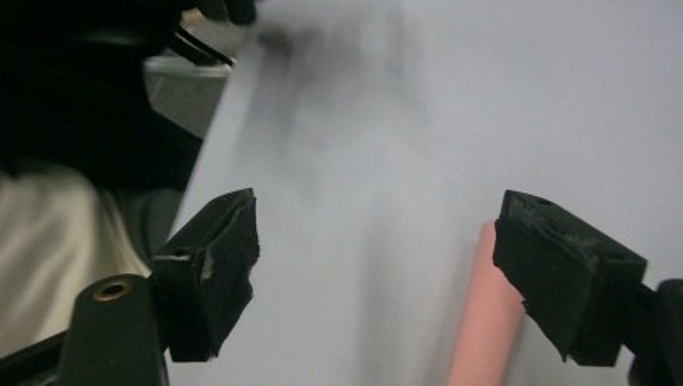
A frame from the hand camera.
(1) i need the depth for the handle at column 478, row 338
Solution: The handle at column 478, row 338 is at a depth of 6 inches.
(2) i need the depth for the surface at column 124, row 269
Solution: The surface at column 124, row 269 is at a depth of 11 inches.
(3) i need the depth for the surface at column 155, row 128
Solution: The surface at column 155, row 128 is at a depth of 12 inches.
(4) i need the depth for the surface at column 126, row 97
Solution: The surface at column 126, row 97 is at a depth of 11 inches.
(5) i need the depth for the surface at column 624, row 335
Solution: The surface at column 624, row 335 is at a depth of 3 inches.
